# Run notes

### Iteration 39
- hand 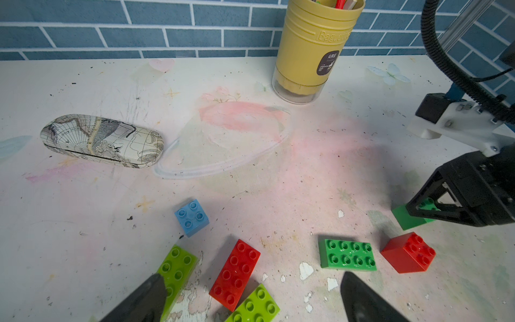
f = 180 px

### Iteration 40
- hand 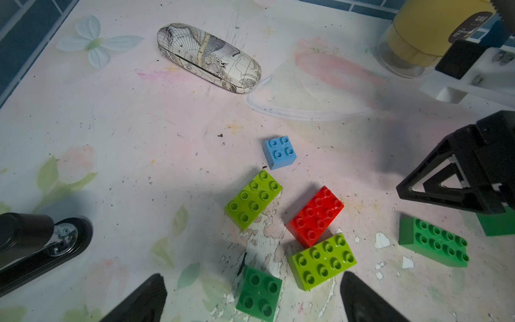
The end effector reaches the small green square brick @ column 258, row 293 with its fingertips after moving 0.6 cm right, 6.3 cm down and 2.9 cm forward.

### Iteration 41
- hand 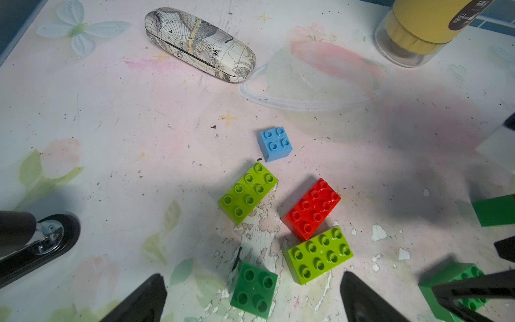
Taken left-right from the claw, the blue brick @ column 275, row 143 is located 2.8 cm right.
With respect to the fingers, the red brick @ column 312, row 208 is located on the right.
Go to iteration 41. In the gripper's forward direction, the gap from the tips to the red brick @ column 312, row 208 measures 9.6 cm.
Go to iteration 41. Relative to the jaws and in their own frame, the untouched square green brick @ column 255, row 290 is 0.3 cm right, 5.6 cm down and 2.7 cm forward.
